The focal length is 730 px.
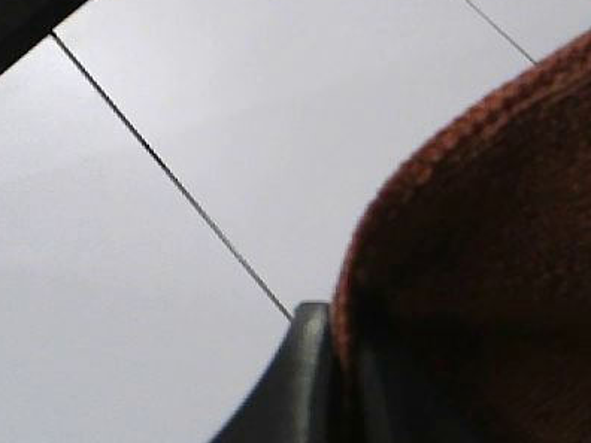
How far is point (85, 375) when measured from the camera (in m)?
0.808

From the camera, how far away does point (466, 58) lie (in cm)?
79.6

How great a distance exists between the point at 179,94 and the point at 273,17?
0.143 m

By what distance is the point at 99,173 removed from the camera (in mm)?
854

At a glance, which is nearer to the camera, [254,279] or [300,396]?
[300,396]

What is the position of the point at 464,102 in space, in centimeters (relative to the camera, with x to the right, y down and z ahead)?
(18.4, -13.0, 78.5)

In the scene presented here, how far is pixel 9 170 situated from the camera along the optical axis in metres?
0.877

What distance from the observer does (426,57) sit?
0.806 meters

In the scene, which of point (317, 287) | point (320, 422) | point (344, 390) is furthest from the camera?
point (317, 287)

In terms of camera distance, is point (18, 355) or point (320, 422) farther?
point (18, 355)

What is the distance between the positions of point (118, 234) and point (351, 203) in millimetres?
261

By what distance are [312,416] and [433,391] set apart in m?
0.015

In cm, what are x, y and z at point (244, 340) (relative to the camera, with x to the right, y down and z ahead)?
(-5.3, 12.3, 78.2)

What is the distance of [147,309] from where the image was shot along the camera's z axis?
810mm

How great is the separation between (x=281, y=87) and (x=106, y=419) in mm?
398

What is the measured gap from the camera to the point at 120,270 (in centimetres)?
82.5

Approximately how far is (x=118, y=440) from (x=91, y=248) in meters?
0.204

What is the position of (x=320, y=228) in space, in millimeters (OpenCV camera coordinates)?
(26, 8, 787)

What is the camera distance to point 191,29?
871 millimetres

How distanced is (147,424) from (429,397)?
740 millimetres

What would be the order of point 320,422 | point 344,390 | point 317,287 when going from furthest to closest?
point 317,287 > point 344,390 > point 320,422

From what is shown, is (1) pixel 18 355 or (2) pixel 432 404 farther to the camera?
(1) pixel 18 355

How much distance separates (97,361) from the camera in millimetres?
809
